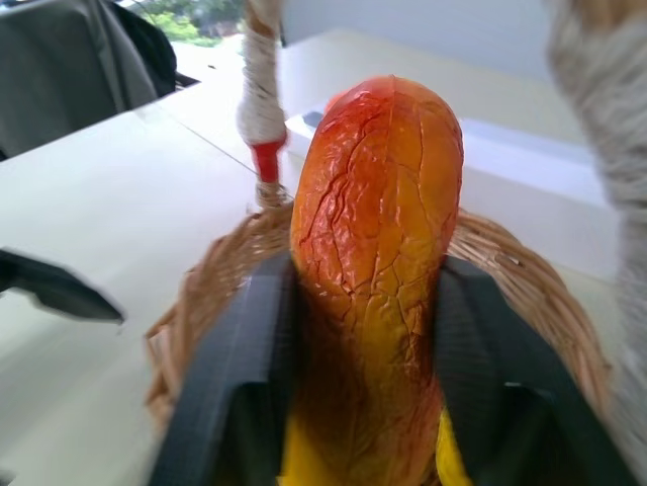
Query: What is the direct line distance between the spot at 284,206 and the mango at 375,244 (centimetres)? Digits only.
Result: 17.1
Query: Measure how far the spot at 254,20 and the spot at 424,102 are from each other. Give it in centimetres. Digits only.
Result: 8.8
Query: The spot at 367,238 closer than 18cm to the lens? True or false?
Result: True
Query: How much extra depth does the spot at 189,113 have over the spot at 284,206 (centimetres)? Digits only.
Result: 33.9
Query: Next: the mango at 375,244 or the spot at 254,20, which is closer to the camera?
Result: mango at 375,244
Query: If I'm looking through this camera, how far away is the spot at 424,102 (centimetres)? Digits only.
Result: 9.0
Query: Estimate how far from the lens the spot at 427,378 is. Give it in centimetres. Digits only.
Result: 8.0
Query: What's the distance to the spot at 55,303 from the camera position (centimetres)? Digits only.
Result: 21.5
